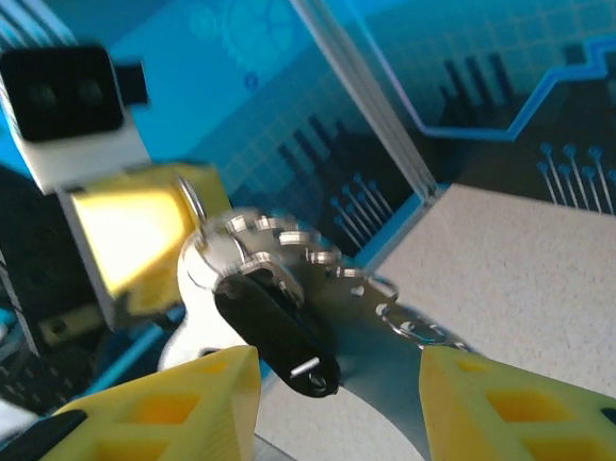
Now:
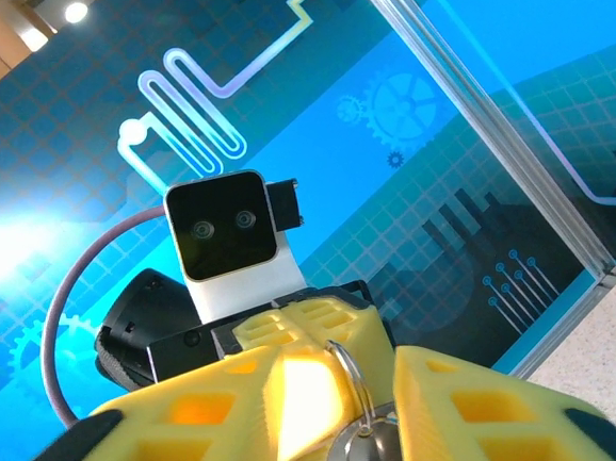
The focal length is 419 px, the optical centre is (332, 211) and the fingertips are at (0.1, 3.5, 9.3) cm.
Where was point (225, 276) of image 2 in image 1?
[64, 141]
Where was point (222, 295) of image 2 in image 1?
[60, 160]
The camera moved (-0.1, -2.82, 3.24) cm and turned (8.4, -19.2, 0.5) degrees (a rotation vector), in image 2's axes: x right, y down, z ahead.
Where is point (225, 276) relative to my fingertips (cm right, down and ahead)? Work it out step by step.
Same point in image 1: (64, 141)
Lens distortion: small
Without the rotation = (64, 141) rotated by (-8.4, 19.2, -0.5) degrees = (234, 210)
Parallax in y = 210 - 276 = -66 px
Pixels from centre = 210 - 211 = -1 px
Depth = (focal length * move down - pixels from centre * move ahead) / parallax = (419 * (-2.82) - (-1) * 3.24) / (-66) = (-1181.58 - (-3.24)) / (-66) = -1178.34 / (-66) = 17.9 cm
Right of the camera = (x - centre x) * depth / focal length = (225 - 332) * 17.9 / 419 = -4.6 cm
Down from the camera = (y - centre y) * depth / focal length = (276 - 211) * 17.9 / 419 = 2.8 cm
From the fingertips = (right, down, depth) - fingertips = (-4.6, 2.8, 17.9) - (0.1, 3.5, 9.3) = (-4.7, -0.7, 8.6) cm
Would closing now pinch that exact spot? no
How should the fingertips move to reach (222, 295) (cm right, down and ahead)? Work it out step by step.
Same point in image 1: (60, 160)
Lens distortion: small
Without the rotation = (60, 160) rotated by (-8.4, 19.2, -0.5) degrees = (230, 226)
Parallax in y = 226 - 295 = -69 px
Pixels from centre = 226 - 211 = 15 px
Depth = (focal length * move down - pixels from centre * move ahead) / parallax = (419 * (-2.82) - 15 * 3.24) / (-69) = (-1181.58 - 48.6) / (-69) = -1230.18 / (-69) = 17.8 cm
Right of the camera = (x - centre x) * depth / focal length = (222 - 332) * 17.8 / 419 = -4.7 cm
Down from the camera = (y - centre y) * depth / focal length = (295 - 211) * 17.8 / 419 = 3.6 cm
From the fingertips = (right, down, depth) - fingertips = (-4.7, 3.6, 17.8) - (0.1, 3.5, 9.3) = (-4.8, 0.1, 8.5) cm
Would closing now pinch that exact spot? no
